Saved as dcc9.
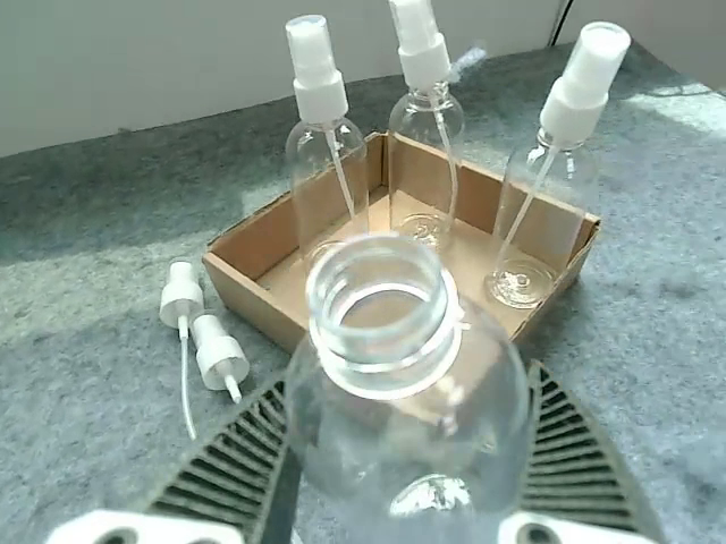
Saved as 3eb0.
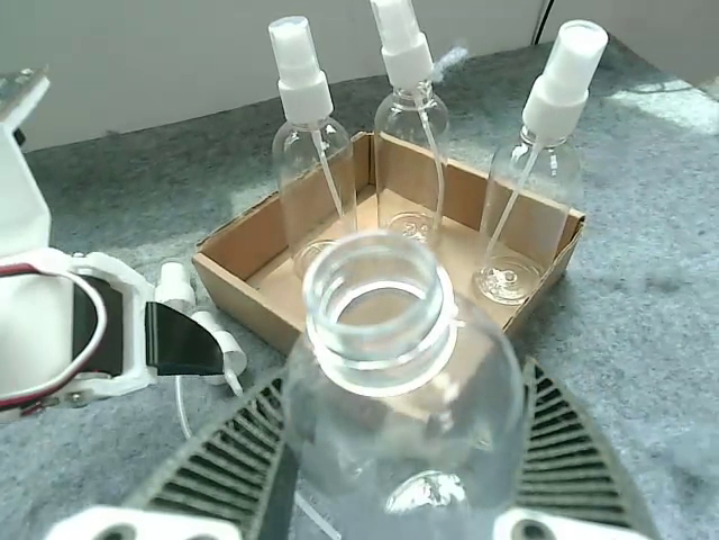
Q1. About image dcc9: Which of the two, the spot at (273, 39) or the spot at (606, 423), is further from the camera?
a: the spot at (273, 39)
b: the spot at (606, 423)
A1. a: the spot at (273, 39)

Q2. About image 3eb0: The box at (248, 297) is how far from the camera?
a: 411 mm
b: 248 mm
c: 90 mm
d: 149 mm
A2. b: 248 mm

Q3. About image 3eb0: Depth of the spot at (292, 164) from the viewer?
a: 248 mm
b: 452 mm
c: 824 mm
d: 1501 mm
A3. a: 248 mm

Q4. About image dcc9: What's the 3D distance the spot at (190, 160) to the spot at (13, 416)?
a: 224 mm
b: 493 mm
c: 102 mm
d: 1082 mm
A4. a: 224 mm

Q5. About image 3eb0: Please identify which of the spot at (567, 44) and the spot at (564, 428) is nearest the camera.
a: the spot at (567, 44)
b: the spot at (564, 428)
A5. b: the spot at (564, 428)

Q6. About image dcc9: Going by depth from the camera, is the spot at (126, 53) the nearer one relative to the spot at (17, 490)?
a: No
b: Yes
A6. a: No

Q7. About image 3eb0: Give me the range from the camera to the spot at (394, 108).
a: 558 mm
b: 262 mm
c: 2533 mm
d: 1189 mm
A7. b: 262 mm

